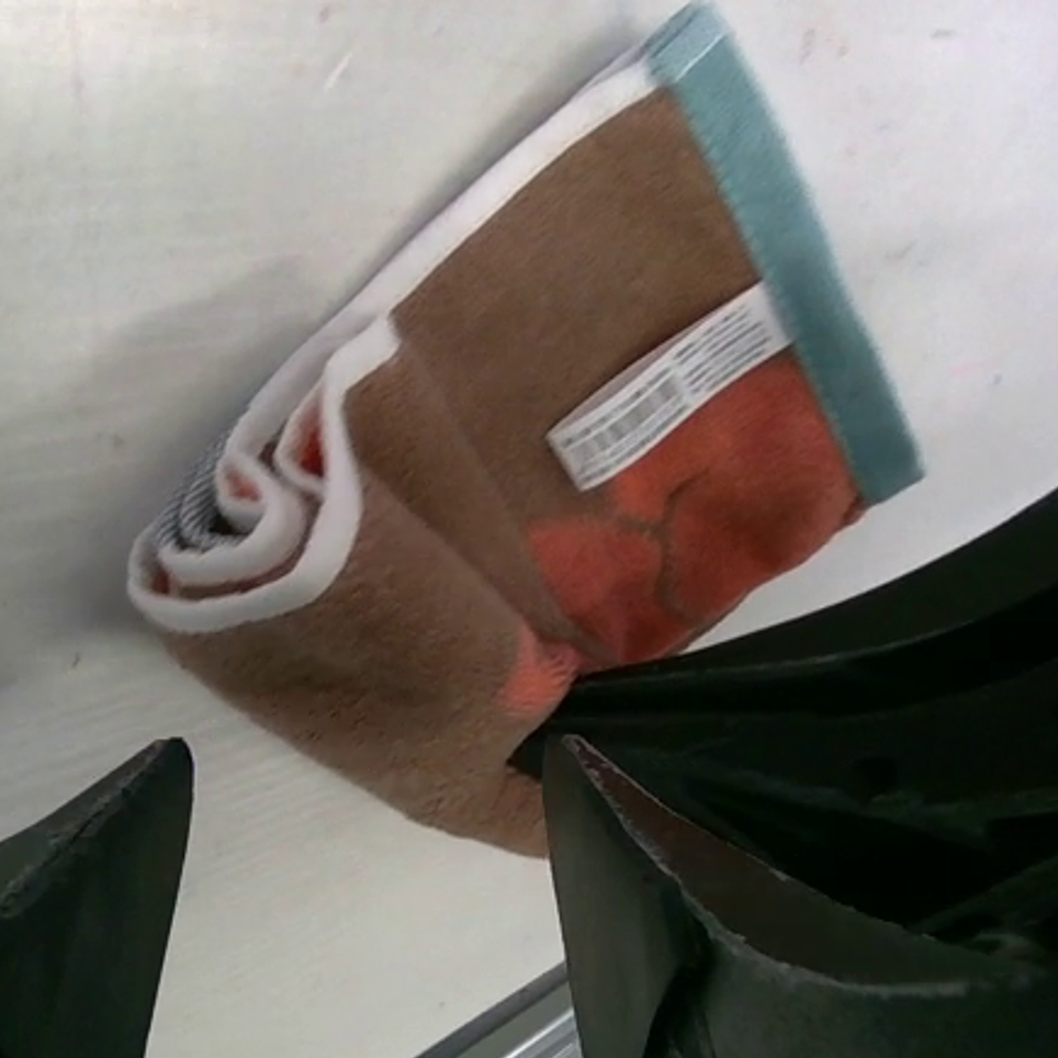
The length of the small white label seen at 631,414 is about 2.2 inches.
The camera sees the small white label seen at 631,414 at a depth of 8.0 inches.
